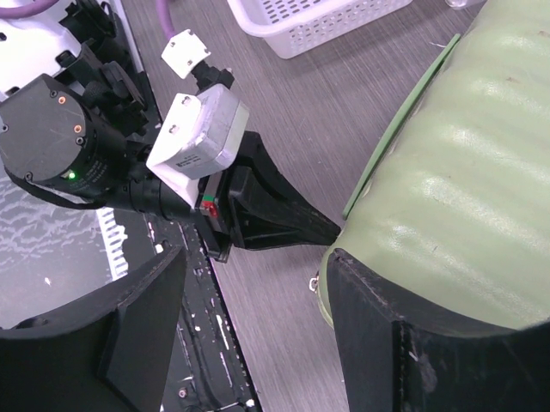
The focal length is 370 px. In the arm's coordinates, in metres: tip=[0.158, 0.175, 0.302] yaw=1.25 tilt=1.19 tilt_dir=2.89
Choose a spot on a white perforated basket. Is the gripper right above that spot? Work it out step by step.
White perforated basket: pixel (296, 25)
Spot straight below the gripper: (306, 303)
Error right in the image ≈ 0.011 m (measured parallel to the ground, though from here the point appears left of the landing spot)
Error up in the image ≈ 0.285 m
Image right, in the arm's axes = (cos(yaw), sin(yaw)) = (cos(1.25), sin(1.25)) = (0.315, 0.949)
Image up, in the arm's axes = (-sin(yaw), cos(yaw)) = (-0.949, 0.315)
Move = error right * image right + error up * image up = 0.011 * (0.315, 0.949) + 0.285 * (-0.949, 0.315) = (-0.267, 0.100) m
Goal = tip + move = (0.158, 0.175) + (-0.267, 0.100) = (-0.109, 0.275) m
Distance to move = sqrt((-0.267)^2 + 0.100^2) = 0.285 m
Lined up (within 0.02 m)? 0.285 >= 0.02, so no
